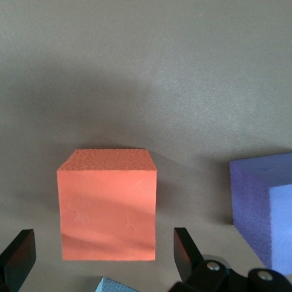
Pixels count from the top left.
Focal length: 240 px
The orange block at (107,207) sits 3.9 centimetres from the gripper's fingertips.
